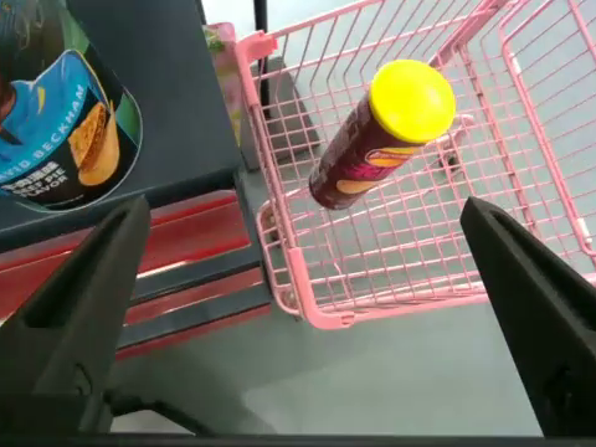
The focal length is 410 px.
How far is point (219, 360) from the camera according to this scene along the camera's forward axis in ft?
3.29

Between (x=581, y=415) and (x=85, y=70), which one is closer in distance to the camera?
(x=581, y=415)

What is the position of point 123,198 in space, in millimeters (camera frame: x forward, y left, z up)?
(152, 67, 10)

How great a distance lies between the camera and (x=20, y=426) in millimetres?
57

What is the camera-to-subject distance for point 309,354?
40.34 inches

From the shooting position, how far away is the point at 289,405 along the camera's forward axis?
3.288 feet

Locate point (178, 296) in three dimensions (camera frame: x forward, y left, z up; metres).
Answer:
(0.549, 0.166, -0.100)

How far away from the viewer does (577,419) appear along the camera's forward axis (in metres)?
0.08

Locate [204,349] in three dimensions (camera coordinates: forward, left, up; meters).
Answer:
(1.005, 0.237, -0.317)

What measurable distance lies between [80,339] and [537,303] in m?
0.09

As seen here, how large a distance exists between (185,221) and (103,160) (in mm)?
44

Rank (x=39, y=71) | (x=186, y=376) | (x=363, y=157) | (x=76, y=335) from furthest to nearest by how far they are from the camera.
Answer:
(x=186, y=376)
(x=363, y=157)
(x=39, y=71)
(x=76, y=335)

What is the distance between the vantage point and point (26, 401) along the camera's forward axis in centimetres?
6.0

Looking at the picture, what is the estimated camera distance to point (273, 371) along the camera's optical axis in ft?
3.32

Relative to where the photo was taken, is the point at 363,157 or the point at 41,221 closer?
the point at 41,221

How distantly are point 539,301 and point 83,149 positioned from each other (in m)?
0.13

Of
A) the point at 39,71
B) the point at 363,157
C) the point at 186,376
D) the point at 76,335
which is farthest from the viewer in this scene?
the point at 186,376

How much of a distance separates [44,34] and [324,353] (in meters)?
1.01

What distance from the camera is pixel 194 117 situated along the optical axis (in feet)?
0.52

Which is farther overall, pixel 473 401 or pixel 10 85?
pixel 473 401

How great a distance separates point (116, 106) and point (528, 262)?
0.13 metres

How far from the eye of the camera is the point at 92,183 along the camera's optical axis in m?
0.14

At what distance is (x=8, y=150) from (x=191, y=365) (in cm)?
98.8
